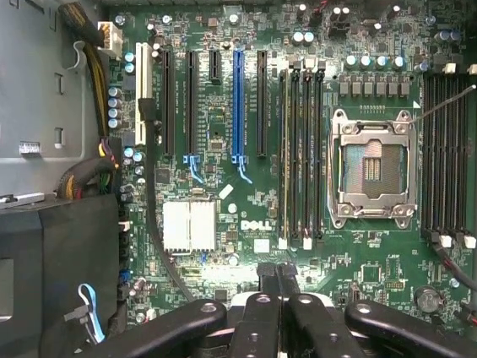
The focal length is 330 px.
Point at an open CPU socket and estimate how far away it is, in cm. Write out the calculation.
Pixel: (371, 162)
Edges: (371, 121), (371, 218)
Size in the image = 218 - 121 = 97 px
Physical size ~ 8.3 cm
Depth = focal length * physical size / size in the image = 330 * 8.3 / 97 = 28.2 cm
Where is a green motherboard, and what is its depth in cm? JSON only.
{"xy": [239, 208], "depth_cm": 29.2}
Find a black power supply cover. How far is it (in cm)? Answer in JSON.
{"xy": [54, 268], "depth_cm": 18.9}
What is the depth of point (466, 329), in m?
0.287
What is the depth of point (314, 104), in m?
0.287
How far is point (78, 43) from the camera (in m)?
0.244
